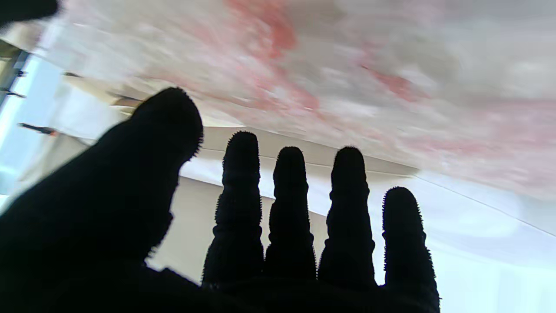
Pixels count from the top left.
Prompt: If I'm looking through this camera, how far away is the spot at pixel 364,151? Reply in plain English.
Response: I'd estimate 38.9 cm.

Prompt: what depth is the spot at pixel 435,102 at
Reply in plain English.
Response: I'd say 18.8 cm.

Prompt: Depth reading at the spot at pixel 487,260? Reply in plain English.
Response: Approximately 32.3 cm.

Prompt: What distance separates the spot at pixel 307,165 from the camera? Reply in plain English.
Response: Close to 43.7 cm.

